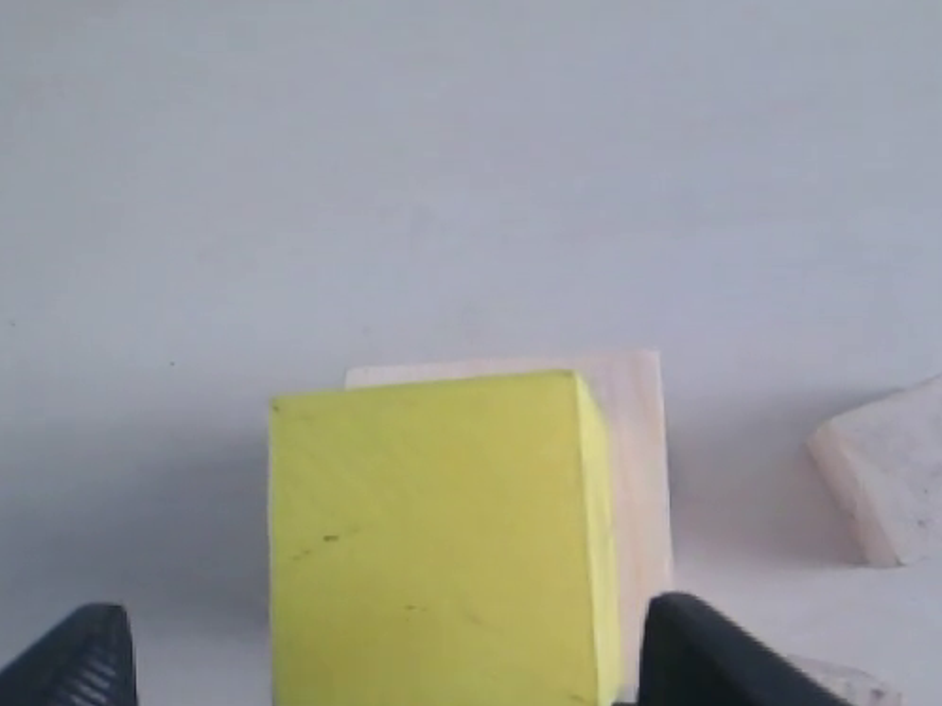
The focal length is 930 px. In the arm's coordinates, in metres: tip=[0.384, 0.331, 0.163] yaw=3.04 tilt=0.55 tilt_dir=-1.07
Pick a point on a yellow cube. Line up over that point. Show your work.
Yellow cube: pixel (443, 515)
Where the gripper would land: (463, 622)
Error right in the image ≈ -0.004 m
Error up in the image ≈ 0.019 m
Image right, in the arm's axes = (cos(yaw), sin(yaw)) = (cos(3.04), sin(3.04)) = (-0.995, 0.101)
Image up, in the arm's axes = (-sin(yaw), cos(yaw)) = (-0.101, -0.995)
Move = error right * image right + error up * image up = -0.004 * (-0.995, 0.101) + 0.019 * (-0.101, -0.995) = (0.002, -0.019) m
New position = tip + move = (0.384, 0.331) + (0.002, -0.019) = (0.386, 0.312) m
Distance to move = sqrt(0.002^2 + (-0.019)^2) = 0.019 m
Lined up before the move (within 0.02 m)? 0.019 < 0.02, so yes
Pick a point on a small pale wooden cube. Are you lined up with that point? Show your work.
Small pale wooden cube: pixel (897, 458)
Where the gripper would land: (463, 622)
Error right in the image ≈ 0.088 m
Error up in the image ≈ 0.033 m
Image right, in the arm's axes = (cos(yaw), sin(yaw)) = (cos(3.04), sin(3.04)) = (-0.995, 0.101)
Image up, in the arm's axes = (-sin(yaw), cos(yaw)) = (-0.101, -0.995)
Move = error right * image right + error up * image up = 0.088 * (-0.995, 0.101) + 0.033 * (-0.101, -0.995) = (-0.091, -0.024) m
New position = tip + move = (0.384, 0.331) + (-0.091, -0.024) = (0.293, 0.307) m
Distance to move = sqrt((-0.091)^2 + (-0.024)^2) = 0.094 m
Lined up (within 0.02 m)? 0.094 >= 0.02, so no
